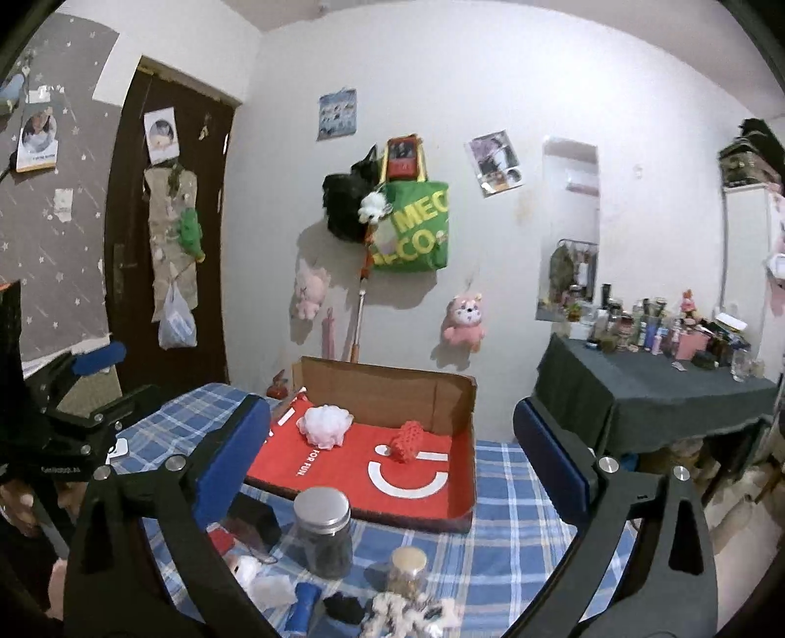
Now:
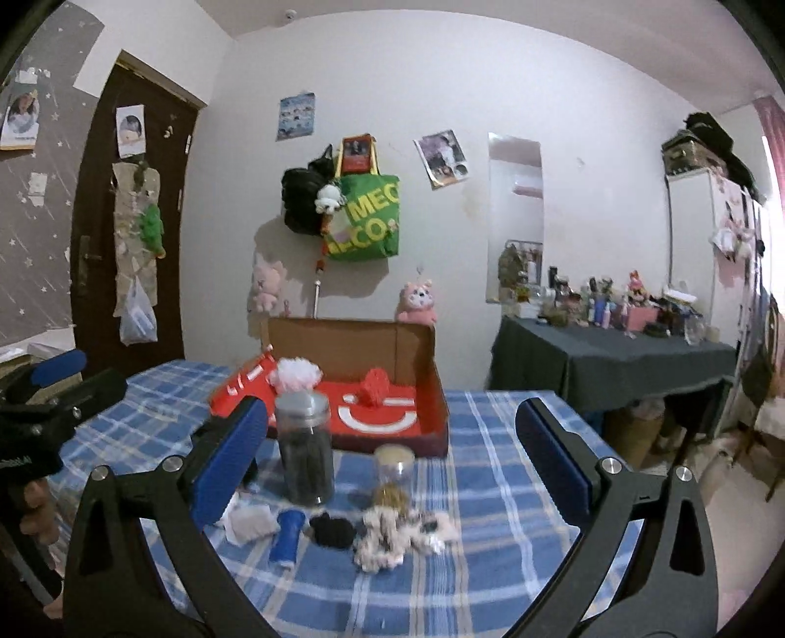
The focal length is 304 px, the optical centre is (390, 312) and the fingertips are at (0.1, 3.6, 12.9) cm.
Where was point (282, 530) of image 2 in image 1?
[298, 602]
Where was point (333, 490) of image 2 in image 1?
[351, 563]
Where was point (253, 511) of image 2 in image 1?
[274, 581]
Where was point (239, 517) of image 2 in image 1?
[261, 585]
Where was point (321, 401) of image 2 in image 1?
[344, 502]
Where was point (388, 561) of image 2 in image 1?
out of view
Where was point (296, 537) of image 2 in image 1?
[310, 611]
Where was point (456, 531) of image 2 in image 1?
[458, 618]
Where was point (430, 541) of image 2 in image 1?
[430, 629]
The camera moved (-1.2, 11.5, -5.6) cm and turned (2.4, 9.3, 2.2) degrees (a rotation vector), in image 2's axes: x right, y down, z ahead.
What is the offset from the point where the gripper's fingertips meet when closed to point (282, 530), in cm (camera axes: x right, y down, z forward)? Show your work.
In image 1: (298, 602)
Lens distortion: too large to triangulate
Depth ≈ 22.4 cm
Right of the camera ≈ -10.4 cm
Down from the camera ≈ 21.0 cm
From the fingertips = (right, down, depth) - fingertips = (-10.4, 21.0, 22.4) - (0.1, 3.6, 12.9) = (-10.5, 17.4, 9.5) cm
Would the fingertips close on that exact spot? no
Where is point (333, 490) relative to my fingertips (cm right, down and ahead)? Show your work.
In image 1: (351, 563)
Lens distortion: too large to triangulate
Depth ≈ 30.0 cm
Right of the camera ≈ -6.5 cm
Down from the camera ≈ 20.2 cm
From the fingertips = (right, down, depth) - fingertips = (-6.5, 20.2, 30.0) - (0.1, 3.6, 12.9) = (-6.6, 16.6, 17.1) cm
Would the fingertips close on that exact spot? no
